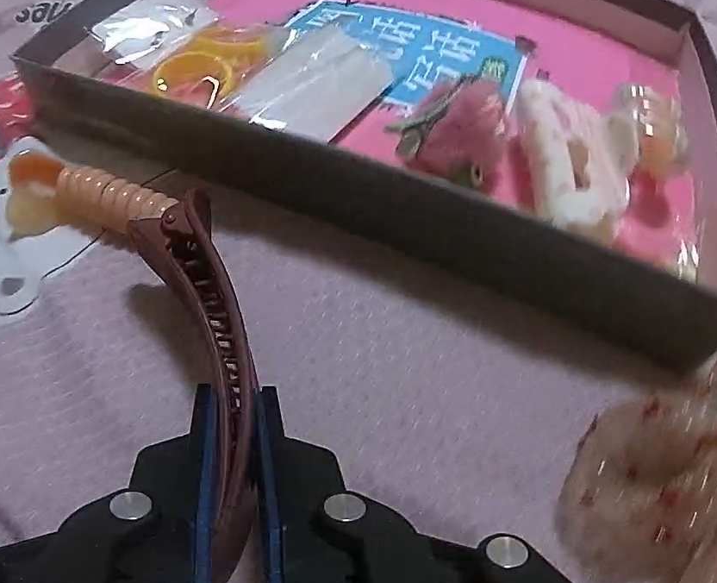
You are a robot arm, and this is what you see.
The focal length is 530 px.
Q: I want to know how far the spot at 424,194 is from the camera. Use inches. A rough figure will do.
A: About 6 inches.
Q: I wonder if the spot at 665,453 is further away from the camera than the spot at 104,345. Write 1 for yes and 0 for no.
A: 0
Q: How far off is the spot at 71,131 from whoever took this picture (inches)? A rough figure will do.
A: About 8 inches.
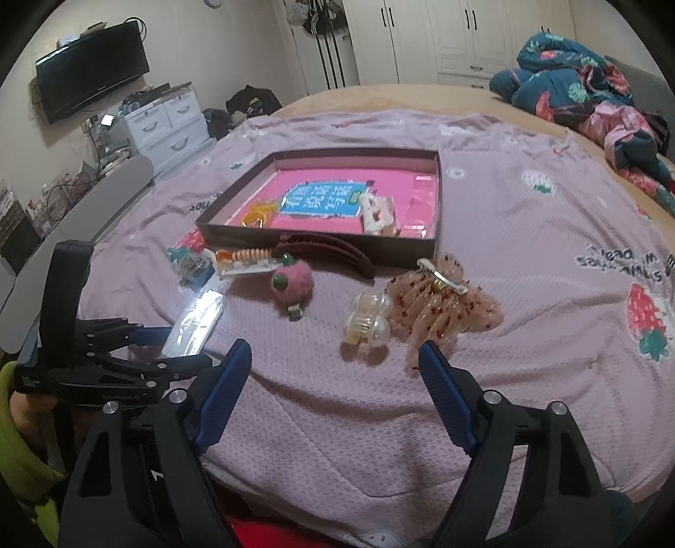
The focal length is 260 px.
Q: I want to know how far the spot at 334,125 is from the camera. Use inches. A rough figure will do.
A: About 23 inches.
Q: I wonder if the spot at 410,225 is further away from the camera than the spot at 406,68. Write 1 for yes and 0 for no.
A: 0
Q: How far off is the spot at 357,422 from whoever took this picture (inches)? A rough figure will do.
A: About 6 inches.
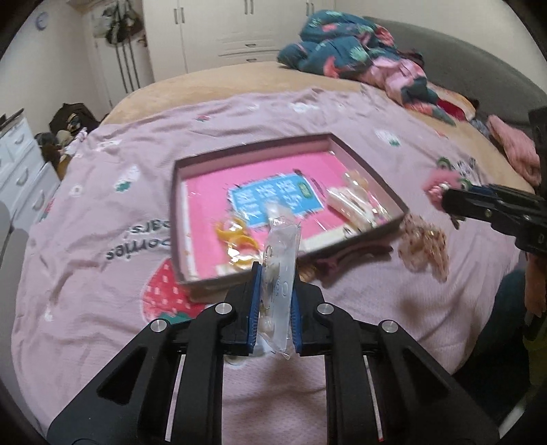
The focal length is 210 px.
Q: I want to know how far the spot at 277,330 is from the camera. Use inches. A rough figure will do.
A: About 4 inches.
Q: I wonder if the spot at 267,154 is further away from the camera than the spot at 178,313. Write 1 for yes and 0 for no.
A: 1
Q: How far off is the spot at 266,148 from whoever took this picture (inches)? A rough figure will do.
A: About 14 inches.
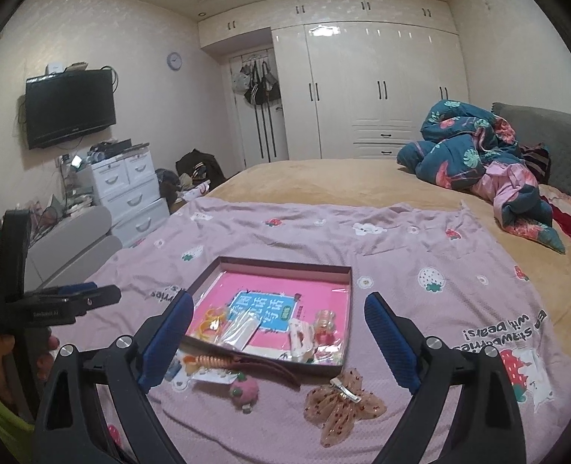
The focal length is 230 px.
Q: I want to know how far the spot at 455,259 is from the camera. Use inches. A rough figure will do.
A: About 17 inches.
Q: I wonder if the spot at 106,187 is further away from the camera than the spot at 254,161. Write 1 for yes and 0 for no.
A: 0
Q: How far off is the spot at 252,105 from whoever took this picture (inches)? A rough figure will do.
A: About 120 inches.
